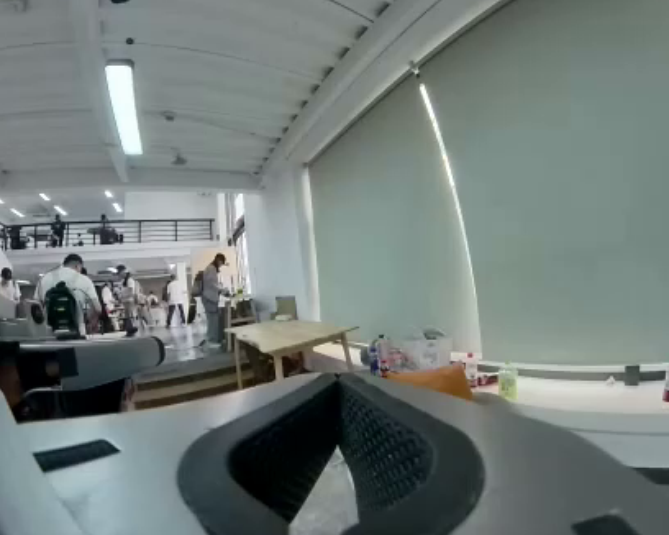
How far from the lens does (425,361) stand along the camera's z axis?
1593mm

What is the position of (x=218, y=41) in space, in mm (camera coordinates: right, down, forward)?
(-844, -1620, 1293)

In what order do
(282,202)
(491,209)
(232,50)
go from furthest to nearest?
(282,202), (232,50), (491,209)

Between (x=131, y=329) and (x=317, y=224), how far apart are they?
3.330 m

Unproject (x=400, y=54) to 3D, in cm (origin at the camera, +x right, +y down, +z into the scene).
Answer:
(48.0, -151.7, 139.5)

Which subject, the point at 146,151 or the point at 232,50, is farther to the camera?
the point at 146,151

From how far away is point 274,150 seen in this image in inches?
118.21

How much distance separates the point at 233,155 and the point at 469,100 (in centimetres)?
284.5

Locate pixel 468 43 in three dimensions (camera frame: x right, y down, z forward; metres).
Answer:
(0.845, -1.392, 1.094)

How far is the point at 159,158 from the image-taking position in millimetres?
2625

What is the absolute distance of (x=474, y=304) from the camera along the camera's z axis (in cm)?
144.5

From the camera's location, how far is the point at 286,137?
269.7cm

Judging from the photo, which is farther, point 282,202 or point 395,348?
point 282,202

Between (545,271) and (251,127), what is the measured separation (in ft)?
9.607

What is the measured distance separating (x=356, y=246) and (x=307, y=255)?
0.750 metres

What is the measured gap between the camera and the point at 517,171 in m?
1.066

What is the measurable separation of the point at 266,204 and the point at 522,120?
3.330 meters

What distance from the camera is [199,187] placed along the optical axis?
10.417 ft

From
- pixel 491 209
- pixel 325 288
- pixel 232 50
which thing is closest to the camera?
pixel 491 209

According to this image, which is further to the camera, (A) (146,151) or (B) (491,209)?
(A) (146,151)

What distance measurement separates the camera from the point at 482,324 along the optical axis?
1.317 m

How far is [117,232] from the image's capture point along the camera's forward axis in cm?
446.1

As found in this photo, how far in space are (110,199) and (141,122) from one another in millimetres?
3811
